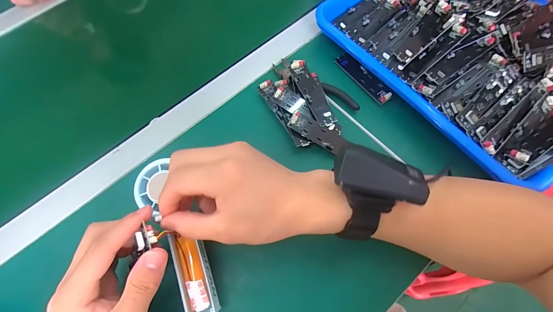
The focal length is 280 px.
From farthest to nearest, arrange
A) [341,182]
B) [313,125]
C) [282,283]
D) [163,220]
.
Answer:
[313,125], [282,283], [163,220], [341,182]

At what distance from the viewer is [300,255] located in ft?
0.991

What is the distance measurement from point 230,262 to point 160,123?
0.644 feet

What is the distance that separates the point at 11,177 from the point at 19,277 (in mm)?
928

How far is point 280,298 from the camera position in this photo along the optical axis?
0.945ft

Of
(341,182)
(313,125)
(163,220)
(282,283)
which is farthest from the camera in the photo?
(313,125)

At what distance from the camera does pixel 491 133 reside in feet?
0.959

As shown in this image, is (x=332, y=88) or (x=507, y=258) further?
(x=332, y=88)

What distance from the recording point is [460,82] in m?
0.315

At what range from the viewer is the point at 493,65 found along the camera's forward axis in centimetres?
31.2

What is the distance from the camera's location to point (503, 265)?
0.744 ft

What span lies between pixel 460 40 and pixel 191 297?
402 mm

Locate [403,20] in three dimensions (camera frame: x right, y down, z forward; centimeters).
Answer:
(16.5, -17.6, 36.0)

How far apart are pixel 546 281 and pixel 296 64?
12.39 inches

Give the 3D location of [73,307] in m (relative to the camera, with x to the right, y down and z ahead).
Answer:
(-0.142, 0.105, 0.194)

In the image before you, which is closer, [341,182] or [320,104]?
[341,182]

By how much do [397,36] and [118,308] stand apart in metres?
0.401

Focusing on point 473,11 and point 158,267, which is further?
point 473,11

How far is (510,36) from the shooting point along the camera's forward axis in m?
0.327

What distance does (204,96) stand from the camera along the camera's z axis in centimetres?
37.2

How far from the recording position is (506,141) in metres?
0.292

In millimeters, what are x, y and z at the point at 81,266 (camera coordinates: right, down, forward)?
(-142, 80, 202)

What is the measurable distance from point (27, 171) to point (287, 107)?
3.778ft
